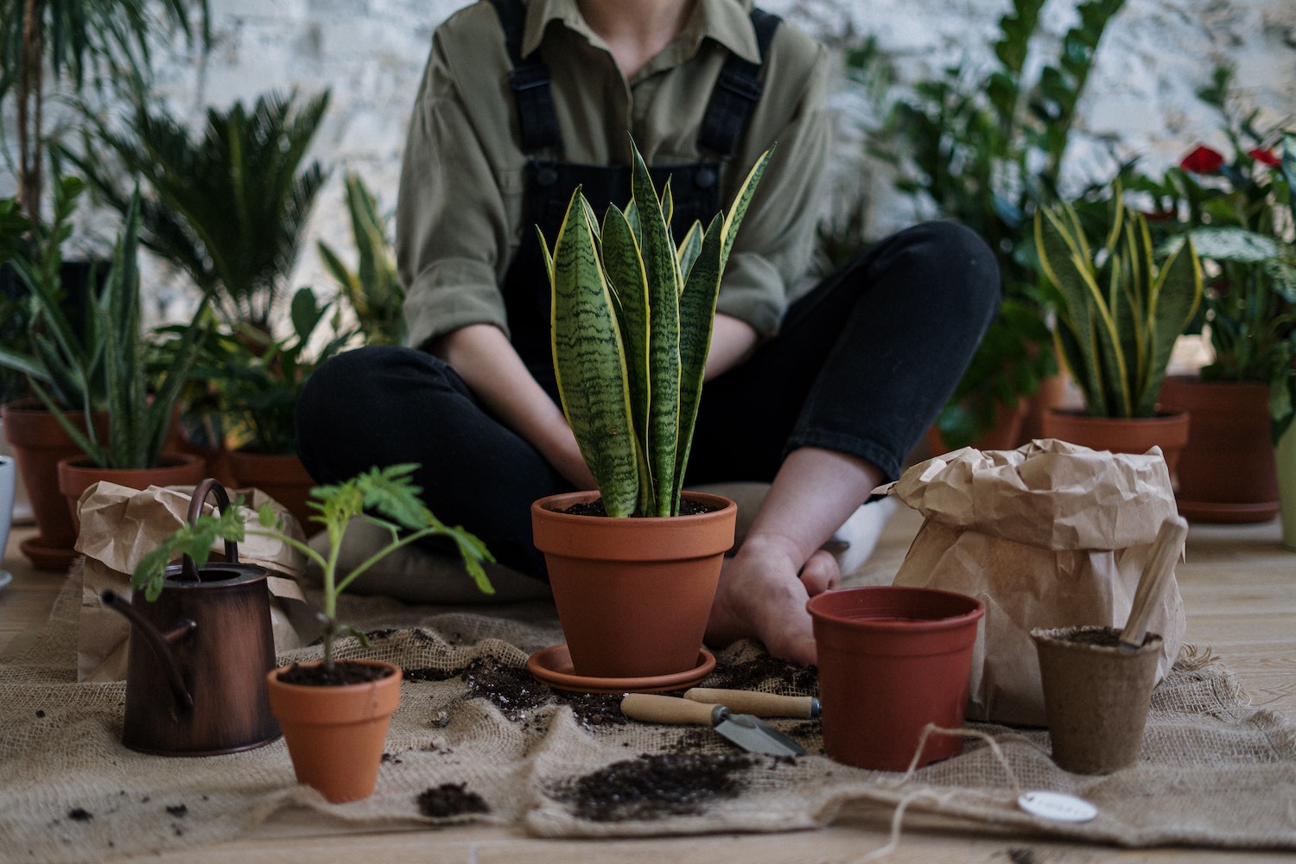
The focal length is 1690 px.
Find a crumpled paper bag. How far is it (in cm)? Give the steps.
Pixel: (1038, 553)
Edge pixels: (898, 584), (1168, 478)
Span in pixels = √((1168 - 898)² + (584 - 478)²) = 290 px
Real span ≈ 23.7 cm
Depth = focal length · real span / span in pixels = 1690 · 23.7 / 290 = 138.1 cm
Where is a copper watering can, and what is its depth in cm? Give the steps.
Pixel: (199, 654)
Edge pixels: (188, 755), (219, 483)
Span in pixels = √((219 - 188)² + (755 - 483)²) = 274 px
Real span ≈ 21.7 cm
Depth = focal length · real span / span in pixels = 1690 · 21.7 / 274 = 133.8 cm
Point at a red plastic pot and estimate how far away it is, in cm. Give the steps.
Pixel: (893, 671)
Edge pixels: (878, 770), (905, 587)
Span in pixels = √((905 - 878)² + (770 - 587)²) = 185 px
Real span ≈ 14.1 cm
Depth = focal length · real span / span in pixels = 1690 · 14.1 / 185 = 128.8 cm
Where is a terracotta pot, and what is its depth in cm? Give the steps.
Pixel: (632, 583)
Edge pixels: (549, 570), (713, 596)
Span in pixels = √((713 - 549)² + (596 - 570)²) = 166 px
Real span ≈ 14.2 cm
Depth = focal length · real span / span in pixels = 1690 · 14.2 / 166 = 144.6 cm
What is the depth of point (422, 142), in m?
1.868
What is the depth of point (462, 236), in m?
1.816
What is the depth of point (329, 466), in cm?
175.4
